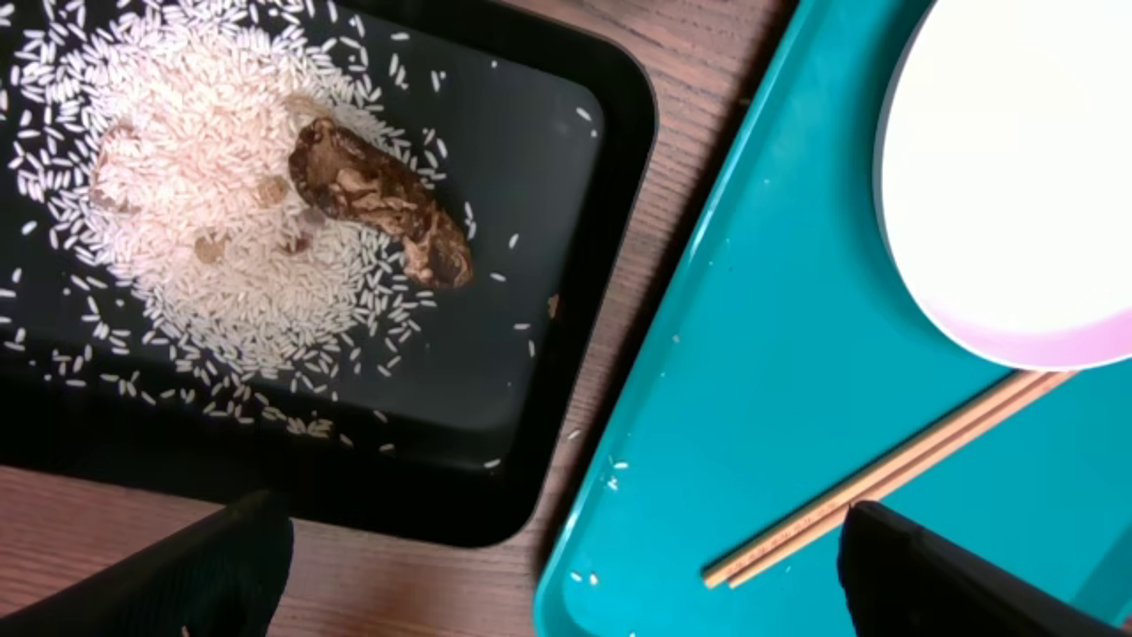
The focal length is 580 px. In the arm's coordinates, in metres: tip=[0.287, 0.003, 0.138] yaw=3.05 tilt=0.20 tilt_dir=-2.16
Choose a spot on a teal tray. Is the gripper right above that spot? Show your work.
Teal tray: pixel (796, 370)
Spot straight below the gripper: (531, 306)
Offset right in the image ~ 0.116 m
Offset up in the image ~ -0.029 m
Image right, in the arm's axes = (cos(yaw), sin(yaw)) = (cos(3.05), sin(3.05)) = (-0.996, 0.091)
Image up, in the arm's axes = (-sin(yaw), cos(yaw)) = (-0.091, -0.996)
Move = offset right * image right + offset up * image up = 0.116 * (-0.996, 0.091) + (-0.029) * (-0.091, -0.996) = (-0.113, 0.039) m
Target = tip + move = (0.287, 0.003) + (-0.113, 0.039) = (0.174, 0.042) m
Length of the move = sqrt((-0.113)**2 + 0.039**2) = 0.120 m
Lined up (within 0.02 m)? 0.120 >= 0.02, so no
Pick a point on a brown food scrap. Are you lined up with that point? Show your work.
Brown food scrap: pixel (351, 179)
Spot straight below the gripper: (531, 306)
Offset right in the image ~ -0.060 m
Offset up in the image ~ 0.051 m
Image right, in the arm's axes = (cos(yaw), sin(yaw)) = (cos(3.05), sin(3.05)) = (-0.996, 0.091)
Image up, in the arm's axes = (-sin(yaw), cos(yaw)) = (-0.091, -0.996)
Move = offset right * image right + offset up * image up = -0.060 * (-0.996, 0.091) + 0.051 * (-0.091, -0.996) = (0.055, -0.056) m
Target = tip + move = (0.287, 0.003) + (0.055, -0.056) = (0.342, -0.053) m
Length of the move = sqrt(0.055**2 + (-0.056)**2) = 0.078 m
Lined up (within 0.02 m)? 0.078 >= 0.02, so no
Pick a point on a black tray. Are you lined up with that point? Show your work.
Black tray: pixel (473, 399)
Spot straight below the gripper: (531, 306)
Offset right in the image ~ -0.024 m
Offset up in the image ~ -0.039 m
Image right, in the arm's axes = (cos(yaw), sin(yaw)) = (cos(3.05), sin(3.05)) = (-0.996, 0.091)
Image up, in the arm's axes = (-sin(yaw), cos(yaw)) = (-0.091, -0.996)
Move = offset right * image right + offset up * image up = -0.024 * (-0.996, 0.091) + (-0.039) * (-0.091, -0.996) = (0.027, 0.037) m
Target = tip + move = (0.287, 0.003) + (0.027, 0.037) = (0.314, 0.040) m
Length of the move = sqrt(0.027**2 + 0.037**2) = 0.046 m
Lined up (within 0.02 m)? 0.046 >= 0.02, so no
